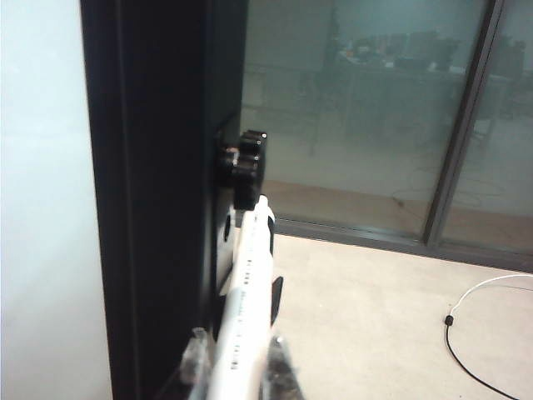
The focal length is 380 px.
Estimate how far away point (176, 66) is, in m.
0.083
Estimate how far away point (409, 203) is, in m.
1.817
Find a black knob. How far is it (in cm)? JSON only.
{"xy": [243, 162], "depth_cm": 10.1}
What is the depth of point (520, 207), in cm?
175.8
